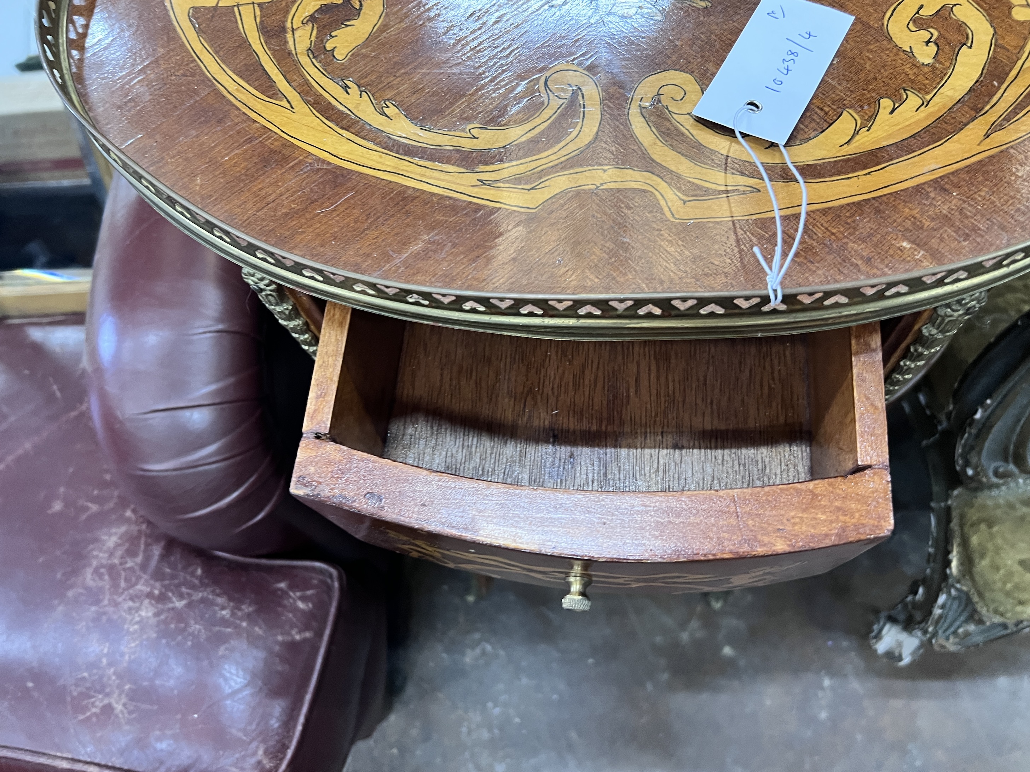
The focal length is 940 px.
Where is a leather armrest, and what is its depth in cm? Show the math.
Position in the image: (181, 383)
Edges: (116, 176), (231, 550)
Span in pixels = √((231 - 116)² + (550 - 176)²) = 391 px
Physical span ≈ 21.9 cm
Distance = focal length · physical span / span in pixels = 940 · 21.9 / 391 = 52.6 cm
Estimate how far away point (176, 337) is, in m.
0.519
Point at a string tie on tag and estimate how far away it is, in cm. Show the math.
Position in the image: (777, 259)
Edges: (756, 103), (781, 300)
Span in pixels = √((781 - 756)² + (300 - 103)²) = 199 px
Physical span ≈ 8.4 cm
Distance = focal length · physical span / span in pixels = 940 · 8.4 / 199 = 39.7 cm
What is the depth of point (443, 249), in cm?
41.3
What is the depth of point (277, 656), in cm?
56.6
